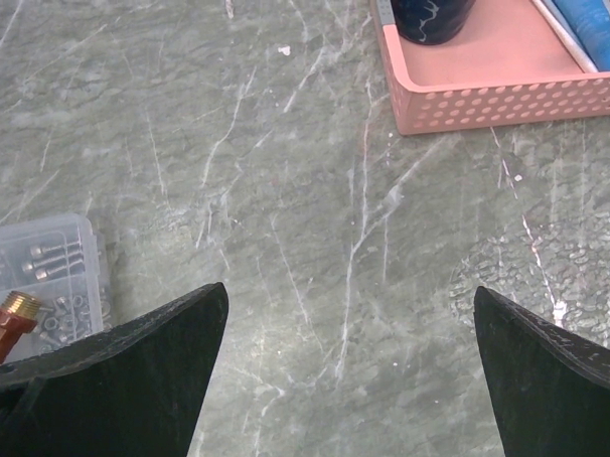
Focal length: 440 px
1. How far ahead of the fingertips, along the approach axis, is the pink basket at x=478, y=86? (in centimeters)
22.9 centimeters
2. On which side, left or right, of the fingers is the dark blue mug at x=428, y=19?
Right
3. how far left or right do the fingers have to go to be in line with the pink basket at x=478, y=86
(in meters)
Right by 0.091 meters
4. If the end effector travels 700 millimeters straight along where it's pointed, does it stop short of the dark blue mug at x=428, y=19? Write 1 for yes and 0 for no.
0
